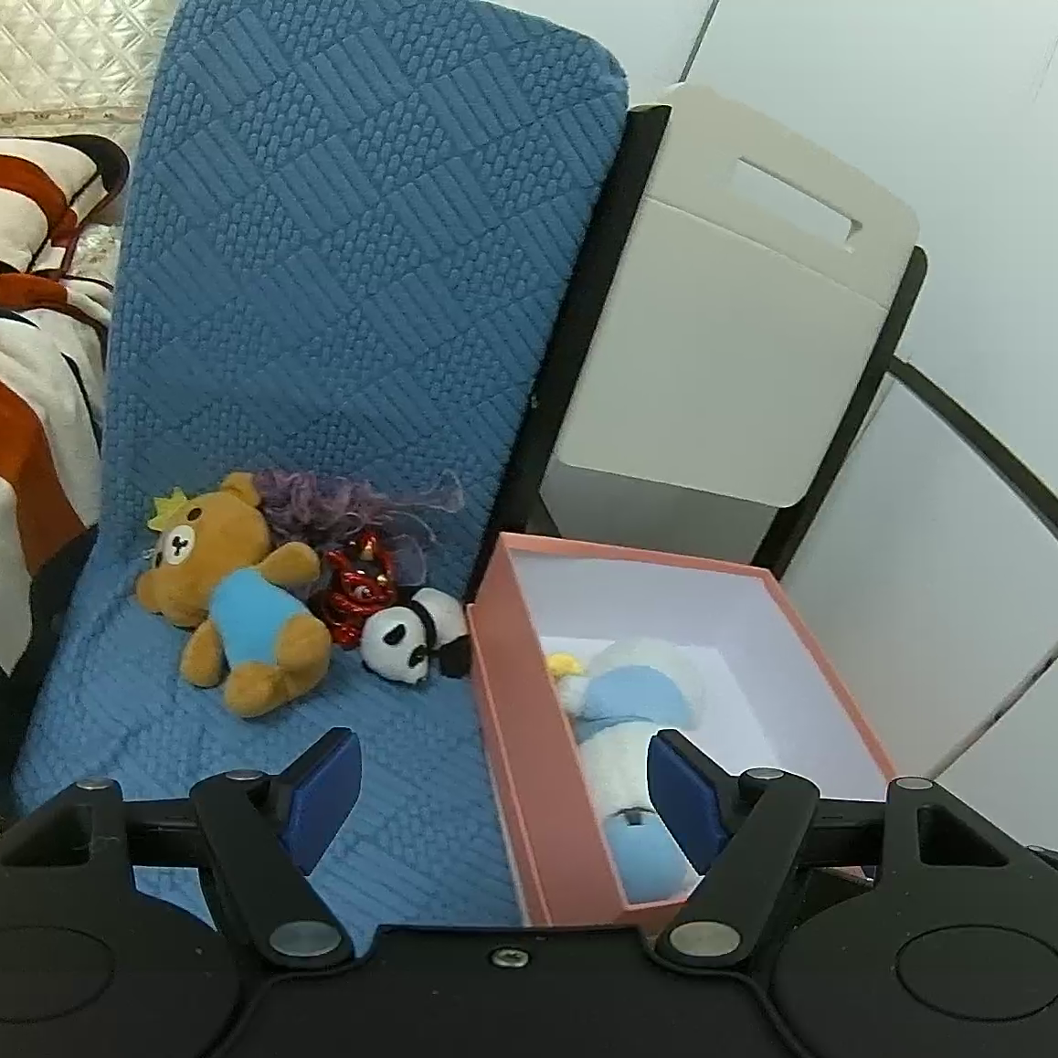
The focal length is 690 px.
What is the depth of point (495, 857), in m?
0.497
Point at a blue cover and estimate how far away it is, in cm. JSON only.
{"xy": [366, 187], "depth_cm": 42.9}
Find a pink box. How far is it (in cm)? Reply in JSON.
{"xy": [777, 707], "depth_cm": 66.7}
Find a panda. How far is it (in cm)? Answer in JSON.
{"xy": [402, 637], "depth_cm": 56.6}
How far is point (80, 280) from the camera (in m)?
0.623
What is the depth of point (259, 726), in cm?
50.3
